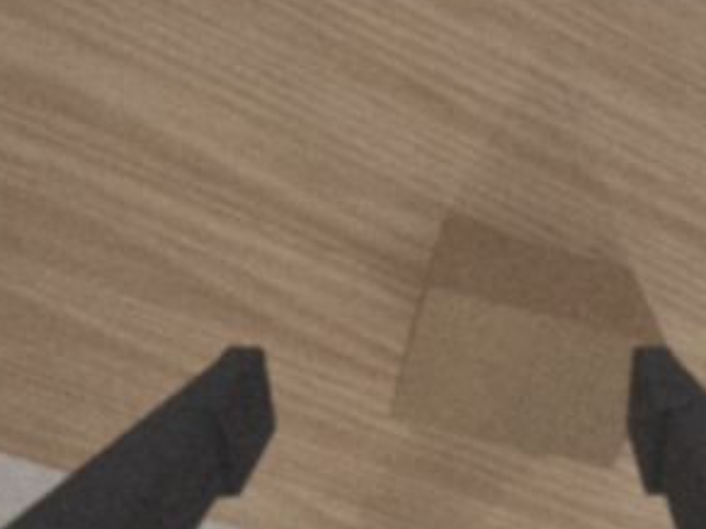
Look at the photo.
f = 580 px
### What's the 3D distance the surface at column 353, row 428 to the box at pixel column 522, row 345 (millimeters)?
My estimate is 155 mm.

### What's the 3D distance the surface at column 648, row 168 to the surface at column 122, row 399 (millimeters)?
My estimate is 308 mm.

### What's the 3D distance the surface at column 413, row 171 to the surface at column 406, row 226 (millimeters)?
My estimate is 29 mm.

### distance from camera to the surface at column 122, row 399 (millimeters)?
I'd estimate 373 mm.

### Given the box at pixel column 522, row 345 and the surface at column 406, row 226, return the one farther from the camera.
My answer is the surface at column 406, row 226.

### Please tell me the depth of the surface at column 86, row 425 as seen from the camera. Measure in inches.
Its depth is about 15.2 in.

